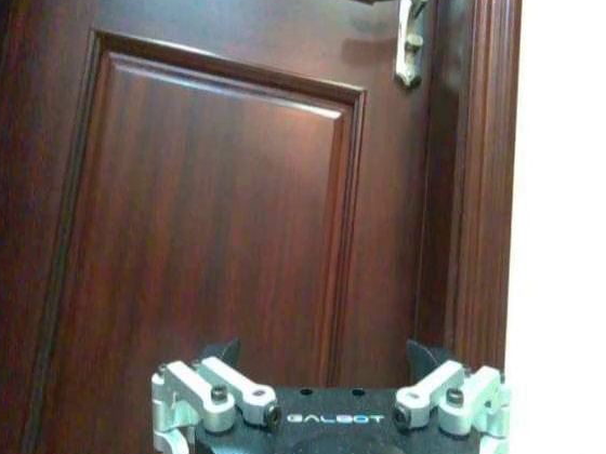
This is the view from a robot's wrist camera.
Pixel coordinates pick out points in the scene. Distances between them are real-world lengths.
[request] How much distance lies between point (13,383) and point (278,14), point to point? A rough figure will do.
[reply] 56 centimeters
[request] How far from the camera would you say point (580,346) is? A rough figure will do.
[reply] 48 centimeters
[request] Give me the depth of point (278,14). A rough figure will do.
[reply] 57 centimeters
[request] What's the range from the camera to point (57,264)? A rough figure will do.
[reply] 51 centimeters
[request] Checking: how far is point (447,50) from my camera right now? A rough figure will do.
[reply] 56 centimeters
